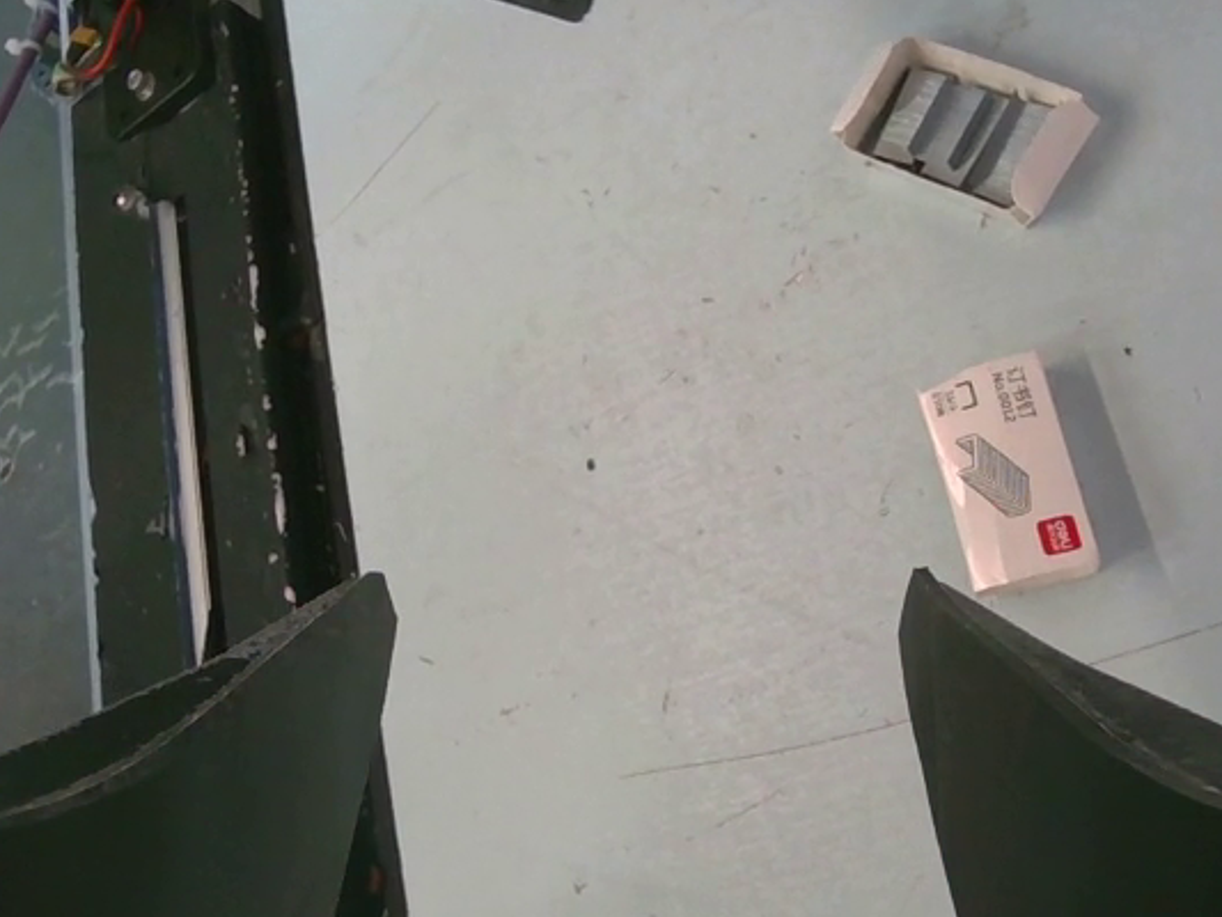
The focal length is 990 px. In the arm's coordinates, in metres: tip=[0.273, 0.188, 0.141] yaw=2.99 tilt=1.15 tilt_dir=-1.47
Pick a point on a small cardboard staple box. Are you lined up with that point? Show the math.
Small cardboard staple box: at (918, 53)
Where the gripper would land if lowered straight down: (888, 636)
Offset right in the picture ≈ 0.020 m
Offset up in the picture ≈ 0.159 m
Picture right, in the arm's axes = (cos(yaw), sin(yaw)) = (cos(2.99), sin(2.99)) = (-0.989, 0.151)
Picture up, in the arm's axes = (-sin(yaw), cos(yaw)) = (-0.151, -0.989)
Move = offset right · picture right + offset up · picture up = 0.020 · (-0.989, 0.151) + 0.159 · (-0.151, -0.989) = (-0.044, -0.154) m
Target = tip + move = (0.273, 0.188) + (-0.044, -0.154) = (0.229, 0.034) m
Length of the move = √((-0.044)² + (-0.154)²) = 0.160 m
Lined up (within 0.02 m)? 0.160 ≥ 0.02, so no
